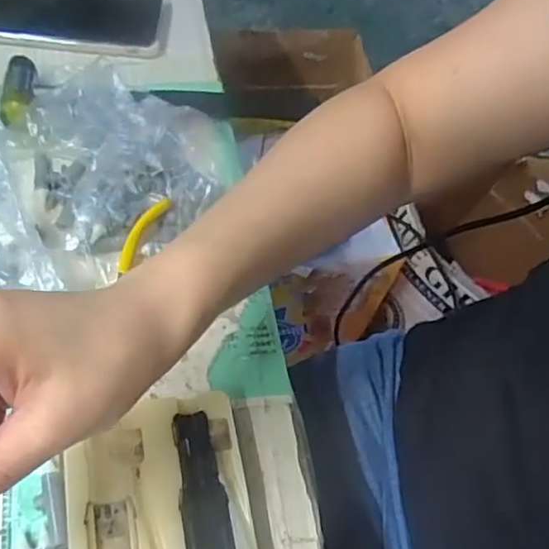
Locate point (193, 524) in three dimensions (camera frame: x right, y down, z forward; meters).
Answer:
(-0.041, 0.122, 0.268)

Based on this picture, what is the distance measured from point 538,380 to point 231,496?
15.5 centimetres

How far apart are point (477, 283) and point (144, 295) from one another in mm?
619

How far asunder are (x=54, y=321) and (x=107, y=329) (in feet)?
0.062

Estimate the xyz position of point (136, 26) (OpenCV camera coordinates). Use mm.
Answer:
(-131, -221, 532)

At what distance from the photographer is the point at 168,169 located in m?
0.392

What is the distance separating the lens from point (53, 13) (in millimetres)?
512

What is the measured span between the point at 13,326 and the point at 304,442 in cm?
19.5

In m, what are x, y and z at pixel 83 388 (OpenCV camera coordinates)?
(-0.067, 0.040, 0.190)

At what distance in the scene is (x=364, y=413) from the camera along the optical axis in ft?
1.405

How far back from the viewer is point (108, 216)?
368 mm

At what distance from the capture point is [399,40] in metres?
1.882

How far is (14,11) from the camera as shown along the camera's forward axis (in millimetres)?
503

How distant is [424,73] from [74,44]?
0.300 metres

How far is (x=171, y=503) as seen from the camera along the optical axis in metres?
0.271

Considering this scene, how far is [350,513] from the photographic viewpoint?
43.3 cm

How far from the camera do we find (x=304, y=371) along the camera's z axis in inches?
19.92

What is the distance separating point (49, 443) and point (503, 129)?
0.250 metres
